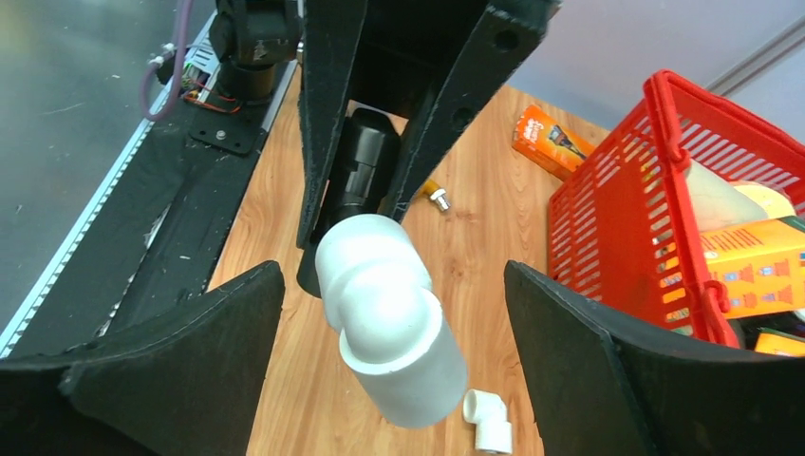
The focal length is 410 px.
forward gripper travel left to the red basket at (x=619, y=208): 23.2 centimetres
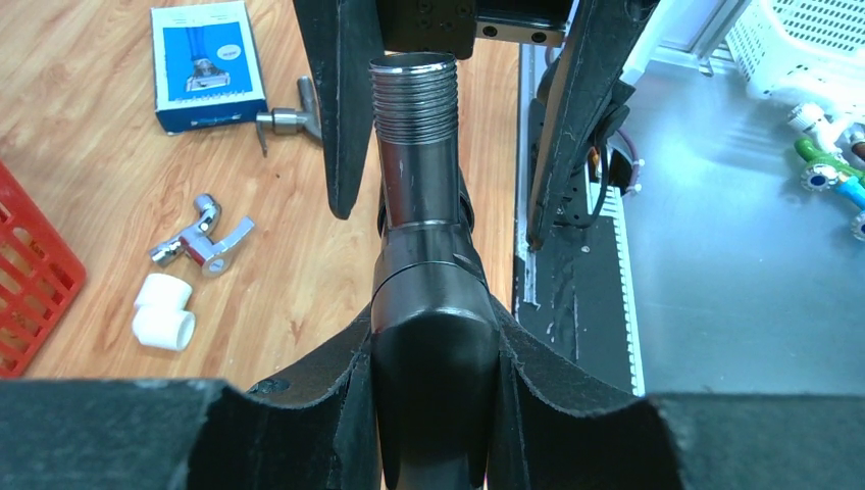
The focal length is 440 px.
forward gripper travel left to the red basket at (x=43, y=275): 11.7 centimetres
